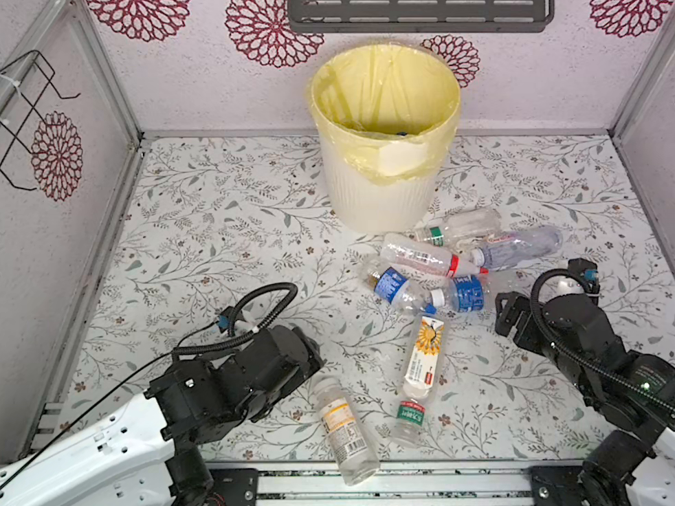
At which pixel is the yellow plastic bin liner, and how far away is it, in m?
(387, 111), 1.079 m
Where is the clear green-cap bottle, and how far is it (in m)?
(488, 221), 1.065 m
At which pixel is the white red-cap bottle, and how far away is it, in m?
(423, 253), 0.958 m
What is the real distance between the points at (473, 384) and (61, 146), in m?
0.877
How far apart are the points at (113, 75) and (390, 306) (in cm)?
77.8
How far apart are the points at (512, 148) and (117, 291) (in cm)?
90.6
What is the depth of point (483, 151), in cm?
120.5
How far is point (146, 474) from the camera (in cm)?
62.0
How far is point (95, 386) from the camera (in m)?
0.862
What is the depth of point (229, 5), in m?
1.023
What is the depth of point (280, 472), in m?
0.785
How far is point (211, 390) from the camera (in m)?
0.552
